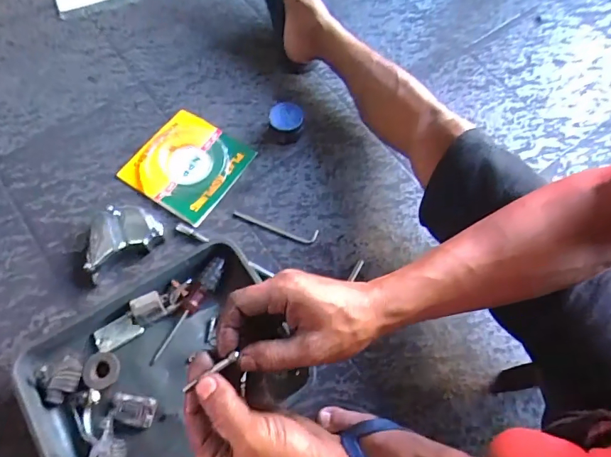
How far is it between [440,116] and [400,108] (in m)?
0.063

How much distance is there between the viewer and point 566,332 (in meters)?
0.478

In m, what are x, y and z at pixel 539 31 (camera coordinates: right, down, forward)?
(0.504, -0.424, 0.941)

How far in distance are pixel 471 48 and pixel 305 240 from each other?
55.7 cm

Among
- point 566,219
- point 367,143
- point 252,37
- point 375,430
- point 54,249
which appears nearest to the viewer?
point 566,219

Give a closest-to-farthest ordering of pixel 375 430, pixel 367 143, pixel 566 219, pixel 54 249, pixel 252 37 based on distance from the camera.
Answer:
pixel 566 219 → pixel 375 430 → pixel 54 249 → pixel 367 143 → pixel 252 37

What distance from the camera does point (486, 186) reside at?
1.898 ft

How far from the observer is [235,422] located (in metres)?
0.295

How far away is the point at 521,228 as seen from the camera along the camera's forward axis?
373mm

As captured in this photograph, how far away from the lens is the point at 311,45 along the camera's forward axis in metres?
0.814

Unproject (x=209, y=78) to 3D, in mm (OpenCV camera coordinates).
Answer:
(-189, -298, 867)

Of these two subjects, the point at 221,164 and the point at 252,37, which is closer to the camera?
the point at 221,164

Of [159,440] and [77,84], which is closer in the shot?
[159,440]

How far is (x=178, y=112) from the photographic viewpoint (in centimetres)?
81.7

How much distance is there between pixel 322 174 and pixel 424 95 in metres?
0.217

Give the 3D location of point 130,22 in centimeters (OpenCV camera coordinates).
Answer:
(-36.6, -43.1, 91.4)

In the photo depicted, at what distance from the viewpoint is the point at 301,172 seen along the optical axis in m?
0.786

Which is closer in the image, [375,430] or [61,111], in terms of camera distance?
[375,430]

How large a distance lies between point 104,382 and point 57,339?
96mm

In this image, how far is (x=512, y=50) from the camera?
0.917 meters

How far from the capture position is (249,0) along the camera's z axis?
0.967 meters

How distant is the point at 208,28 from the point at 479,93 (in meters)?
0.574

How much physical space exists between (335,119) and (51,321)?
0.593 m
